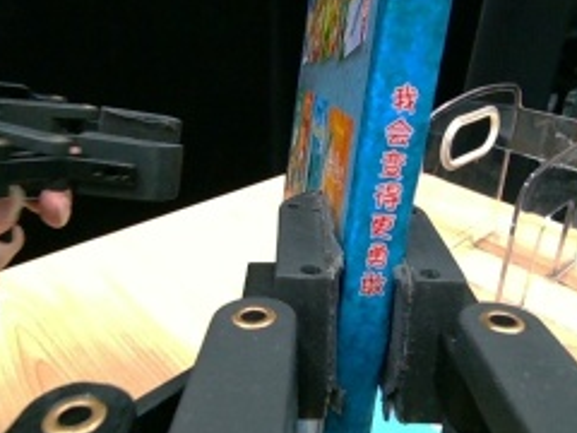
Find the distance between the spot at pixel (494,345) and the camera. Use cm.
In this image, the depth of the spot at pixel (494,345) is roughly 6.6 centimeters.
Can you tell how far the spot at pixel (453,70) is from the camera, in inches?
The camera sees the spot at pixel (453,70) at a depth of 54.2 inches.
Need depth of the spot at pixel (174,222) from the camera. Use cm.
The distance from the camera to the spot at pixel (174,222) is 53.7 centimeters.
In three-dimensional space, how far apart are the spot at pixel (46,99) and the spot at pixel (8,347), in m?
Straight-line distance, the spot at pixel (46,99) to the spot at pixel (8,347): 0.202 meters.
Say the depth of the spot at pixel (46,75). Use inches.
The camera sees the spot at pixel (46,75) at a depth of 36.9 inches.
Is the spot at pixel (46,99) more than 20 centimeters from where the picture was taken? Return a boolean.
True
